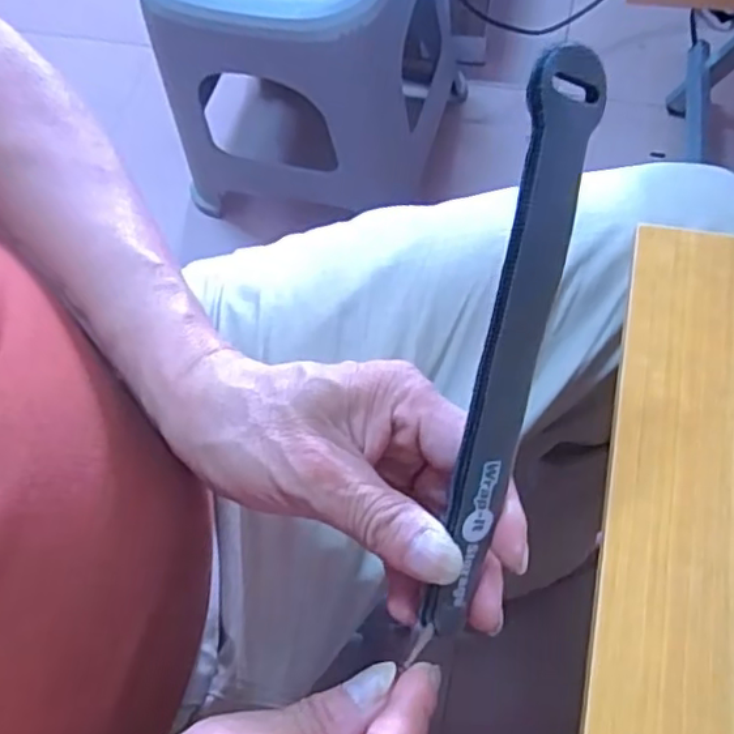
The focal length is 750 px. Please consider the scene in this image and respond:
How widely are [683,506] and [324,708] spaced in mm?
154

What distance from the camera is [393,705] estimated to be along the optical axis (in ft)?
0.80

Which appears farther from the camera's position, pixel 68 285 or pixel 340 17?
pixel 340 17

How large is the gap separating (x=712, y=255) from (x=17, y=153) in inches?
11.84

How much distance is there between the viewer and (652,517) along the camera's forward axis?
0.28 m

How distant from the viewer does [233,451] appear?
271 millimetres

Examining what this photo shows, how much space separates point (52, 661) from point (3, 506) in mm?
53

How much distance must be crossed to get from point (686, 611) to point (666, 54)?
41.55 inches

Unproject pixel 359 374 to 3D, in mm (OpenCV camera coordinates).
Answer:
(-1, 3, 278)

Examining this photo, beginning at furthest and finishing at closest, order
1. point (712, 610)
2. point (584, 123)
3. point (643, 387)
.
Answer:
point (643, 387) > point (712, 610) > point (584, 123)

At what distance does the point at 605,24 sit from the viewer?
111.2cm

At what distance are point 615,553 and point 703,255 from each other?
0.15 m

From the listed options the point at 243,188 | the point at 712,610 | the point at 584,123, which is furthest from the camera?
the point at 243,188

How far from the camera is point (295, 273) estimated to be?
41.2 cm

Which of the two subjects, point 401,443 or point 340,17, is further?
point 340,17

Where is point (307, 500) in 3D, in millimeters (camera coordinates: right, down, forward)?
(-19, 46, 260)

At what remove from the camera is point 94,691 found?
26.5 cm

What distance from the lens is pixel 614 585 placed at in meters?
0.27

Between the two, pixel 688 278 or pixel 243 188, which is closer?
pixel 688 278

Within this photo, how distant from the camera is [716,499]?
28.1 centimetres

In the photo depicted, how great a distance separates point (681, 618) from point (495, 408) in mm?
110

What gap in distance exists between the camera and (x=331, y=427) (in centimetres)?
27.2

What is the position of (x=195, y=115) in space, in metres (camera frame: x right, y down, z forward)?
(-0.185, -0.279, 0.876)
